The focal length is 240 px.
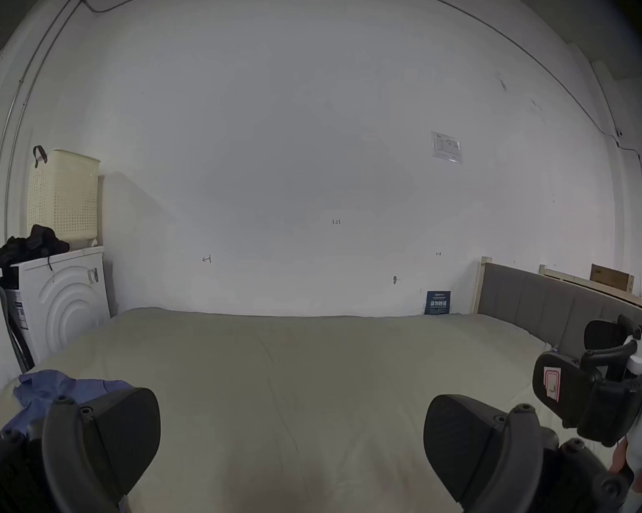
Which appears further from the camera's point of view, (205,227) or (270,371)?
(205,227)

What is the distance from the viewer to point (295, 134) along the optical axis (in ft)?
3.593

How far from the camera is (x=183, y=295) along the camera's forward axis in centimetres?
108.7

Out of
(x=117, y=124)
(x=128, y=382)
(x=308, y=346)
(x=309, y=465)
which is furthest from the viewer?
(x=117, y=124)

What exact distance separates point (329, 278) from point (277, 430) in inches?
33.18

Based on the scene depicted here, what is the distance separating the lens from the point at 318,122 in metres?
1.104

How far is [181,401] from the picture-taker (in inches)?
16.36

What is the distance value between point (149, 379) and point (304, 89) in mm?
1425

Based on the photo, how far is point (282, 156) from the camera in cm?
109.8

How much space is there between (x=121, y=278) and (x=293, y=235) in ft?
3.366

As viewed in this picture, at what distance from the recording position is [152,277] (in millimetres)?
1053

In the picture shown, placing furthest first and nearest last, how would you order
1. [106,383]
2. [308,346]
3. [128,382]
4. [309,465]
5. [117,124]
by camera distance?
1. [117,124]
2. [308,346]
3. [128,382]
4. [106,383]
5. [309,465]

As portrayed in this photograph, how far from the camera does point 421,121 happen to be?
1175 mm

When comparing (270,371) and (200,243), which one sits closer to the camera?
(270,371)

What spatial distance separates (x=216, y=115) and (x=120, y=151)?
0.618 meters

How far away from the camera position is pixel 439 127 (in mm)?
1193

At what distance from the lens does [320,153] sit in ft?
3.679

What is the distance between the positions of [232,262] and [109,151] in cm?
106.6

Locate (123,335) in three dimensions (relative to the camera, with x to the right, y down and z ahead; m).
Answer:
(-0.766, 0.291, 0.668)

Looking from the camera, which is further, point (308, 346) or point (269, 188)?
point (269, 188)

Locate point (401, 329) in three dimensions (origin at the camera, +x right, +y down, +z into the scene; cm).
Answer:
(36.8, 31.9, 100.0)

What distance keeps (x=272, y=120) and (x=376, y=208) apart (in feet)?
2.271

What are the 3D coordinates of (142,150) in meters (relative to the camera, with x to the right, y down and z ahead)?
(-0.948, -0.623, 0.978)
